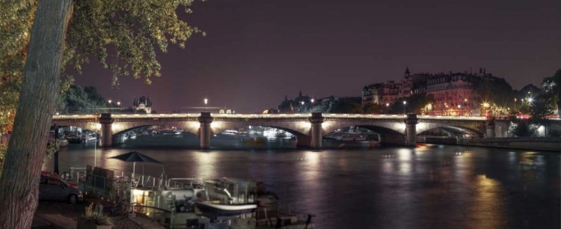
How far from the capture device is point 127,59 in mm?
16656

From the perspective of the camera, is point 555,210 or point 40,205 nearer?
point 40,205

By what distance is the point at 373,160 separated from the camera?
73.5 meters

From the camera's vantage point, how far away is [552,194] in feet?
131

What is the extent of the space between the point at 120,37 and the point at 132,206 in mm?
5523

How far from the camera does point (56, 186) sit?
25422 millimetres

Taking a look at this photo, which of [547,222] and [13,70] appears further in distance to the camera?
[547,222]

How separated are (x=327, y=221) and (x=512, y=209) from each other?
12.0m

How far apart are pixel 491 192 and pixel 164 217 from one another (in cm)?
2984

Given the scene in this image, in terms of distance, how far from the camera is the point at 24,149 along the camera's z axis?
9.23m

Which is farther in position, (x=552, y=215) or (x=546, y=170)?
(x=546, y=170)

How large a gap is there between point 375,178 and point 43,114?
44731 mm

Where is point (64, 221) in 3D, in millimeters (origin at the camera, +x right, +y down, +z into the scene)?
(-6364, 3166, 16594)

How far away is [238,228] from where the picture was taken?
17.1 meters

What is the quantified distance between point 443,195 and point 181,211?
25.9 m

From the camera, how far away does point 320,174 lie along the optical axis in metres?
54.6

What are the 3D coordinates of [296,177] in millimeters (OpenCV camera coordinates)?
(1486, 5842, 52000)

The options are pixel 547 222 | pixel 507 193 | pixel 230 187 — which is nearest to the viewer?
pixel 230 187

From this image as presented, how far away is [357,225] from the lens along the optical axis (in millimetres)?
28250

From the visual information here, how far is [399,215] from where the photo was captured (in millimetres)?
31594

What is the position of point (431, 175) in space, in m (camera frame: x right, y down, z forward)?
(14.48, 5.86, 54.06)

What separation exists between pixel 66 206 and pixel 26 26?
1096 cm

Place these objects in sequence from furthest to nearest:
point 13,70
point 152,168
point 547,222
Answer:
point 152,168, point 547,222, point 13,70
